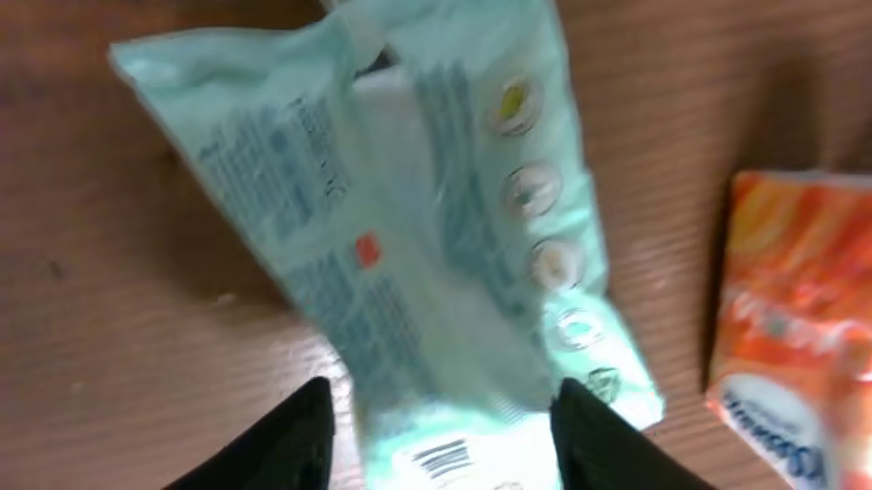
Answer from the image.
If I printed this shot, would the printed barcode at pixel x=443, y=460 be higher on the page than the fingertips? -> no
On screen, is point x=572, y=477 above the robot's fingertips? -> no
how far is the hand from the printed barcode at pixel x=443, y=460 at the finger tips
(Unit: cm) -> 1.5 cm
